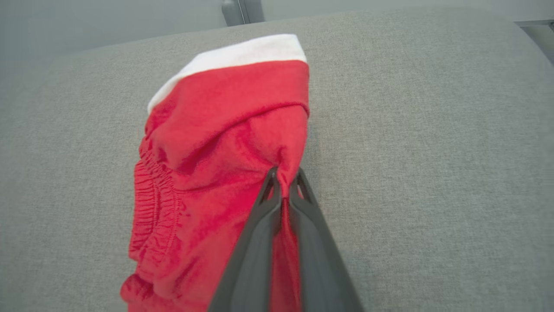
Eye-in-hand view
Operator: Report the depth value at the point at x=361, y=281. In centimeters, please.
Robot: Around 14.8 centimeters.
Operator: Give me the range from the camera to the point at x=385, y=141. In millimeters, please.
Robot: I'd say 185 millimeters.
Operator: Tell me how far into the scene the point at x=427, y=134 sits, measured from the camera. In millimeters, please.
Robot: It's roughly 184 millimeters from the lens.
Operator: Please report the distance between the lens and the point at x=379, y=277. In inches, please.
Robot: 5.8 inches, roughly.
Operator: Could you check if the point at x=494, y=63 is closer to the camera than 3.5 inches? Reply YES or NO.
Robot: NO
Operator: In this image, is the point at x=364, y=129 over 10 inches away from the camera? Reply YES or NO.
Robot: NO
